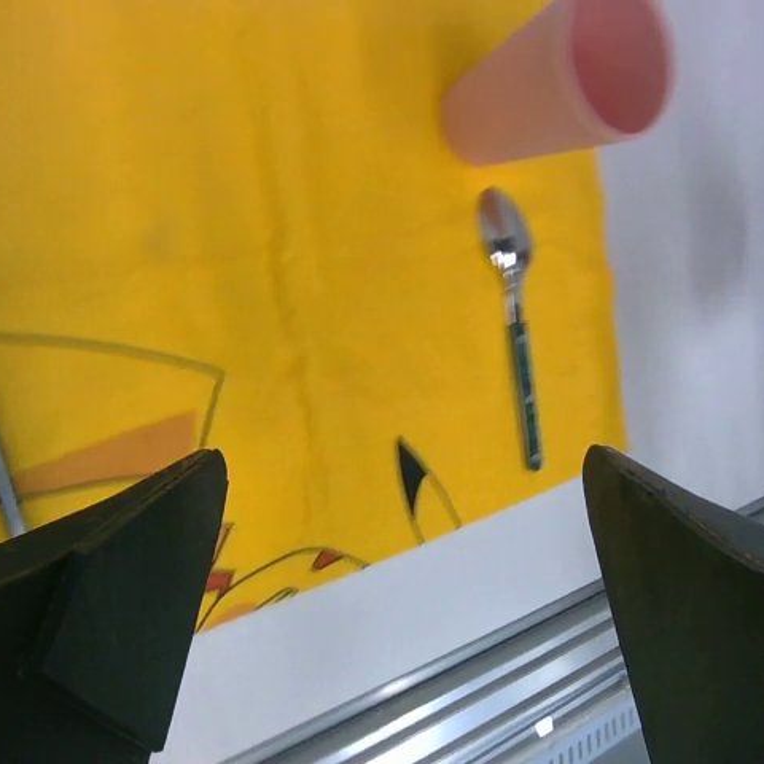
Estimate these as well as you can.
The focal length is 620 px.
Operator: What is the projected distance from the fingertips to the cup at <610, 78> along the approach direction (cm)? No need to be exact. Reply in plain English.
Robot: Roughly 29 cm ahead of the tips.
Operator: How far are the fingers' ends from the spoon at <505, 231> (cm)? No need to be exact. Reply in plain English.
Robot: Estimated at 34 cm.
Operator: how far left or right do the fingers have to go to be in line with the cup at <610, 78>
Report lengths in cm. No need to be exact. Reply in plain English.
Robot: Just about 12 cm to the right.
